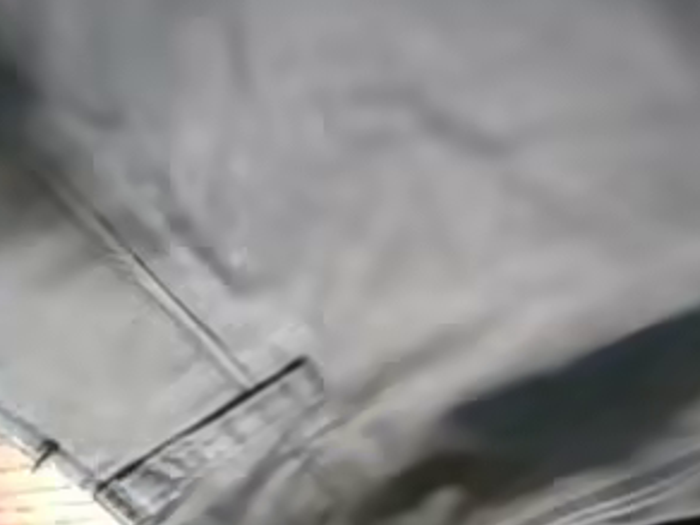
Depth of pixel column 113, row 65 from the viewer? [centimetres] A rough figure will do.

13

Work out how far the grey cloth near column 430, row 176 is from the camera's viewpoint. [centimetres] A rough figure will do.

16

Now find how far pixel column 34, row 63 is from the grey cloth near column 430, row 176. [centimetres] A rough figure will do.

7

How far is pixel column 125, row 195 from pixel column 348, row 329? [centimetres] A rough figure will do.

5

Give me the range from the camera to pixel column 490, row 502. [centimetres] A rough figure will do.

21

